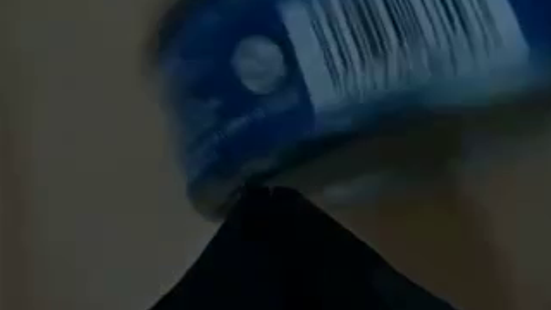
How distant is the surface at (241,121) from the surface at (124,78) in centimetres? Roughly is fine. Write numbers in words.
ten centimetres
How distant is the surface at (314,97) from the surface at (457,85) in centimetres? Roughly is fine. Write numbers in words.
two centimetres
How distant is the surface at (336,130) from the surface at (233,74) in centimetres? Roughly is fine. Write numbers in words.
two centimetres
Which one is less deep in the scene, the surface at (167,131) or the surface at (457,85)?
the surface at (457,85)
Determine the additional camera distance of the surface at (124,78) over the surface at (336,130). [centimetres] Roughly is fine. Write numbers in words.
nine centimetres
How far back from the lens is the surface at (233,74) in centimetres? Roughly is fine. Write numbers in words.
eight centimetres
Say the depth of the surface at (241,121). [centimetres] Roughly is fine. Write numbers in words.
eight centimetres
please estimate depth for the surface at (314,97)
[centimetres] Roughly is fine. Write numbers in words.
eight centimetres
